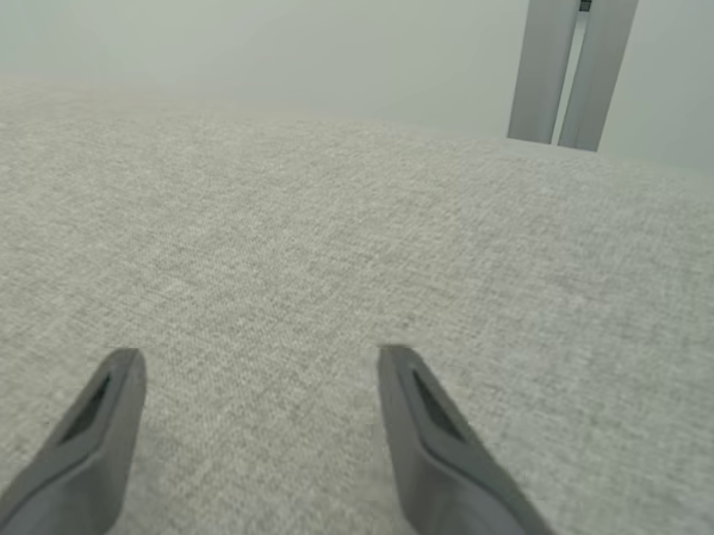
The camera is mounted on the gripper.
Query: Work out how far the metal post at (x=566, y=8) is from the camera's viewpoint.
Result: 52.5 centimeters
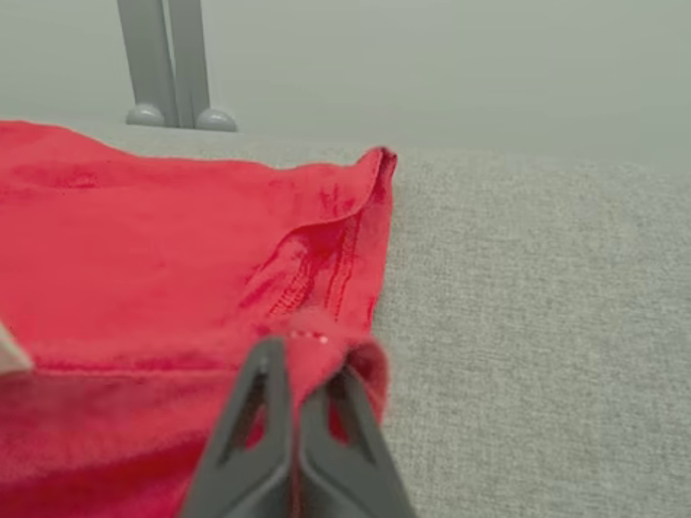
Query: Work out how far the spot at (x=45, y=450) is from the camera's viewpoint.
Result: 15.3 centimeters
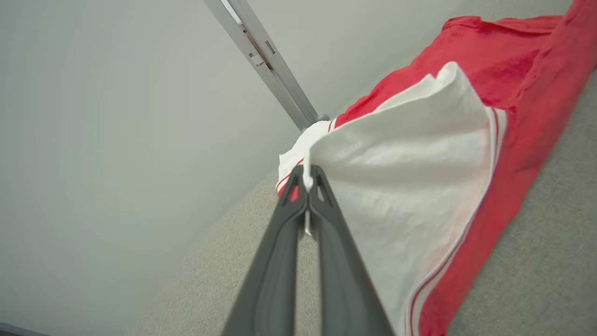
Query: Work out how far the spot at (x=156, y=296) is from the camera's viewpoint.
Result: 36.1 centimeters
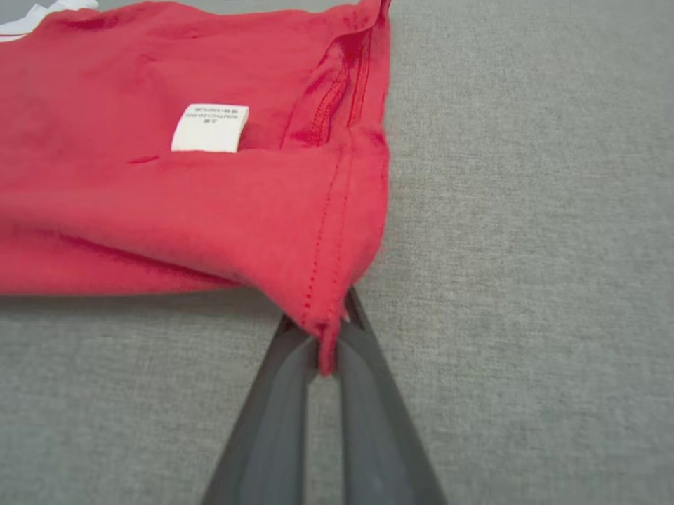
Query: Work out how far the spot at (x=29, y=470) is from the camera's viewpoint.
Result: 10.1 centimeters
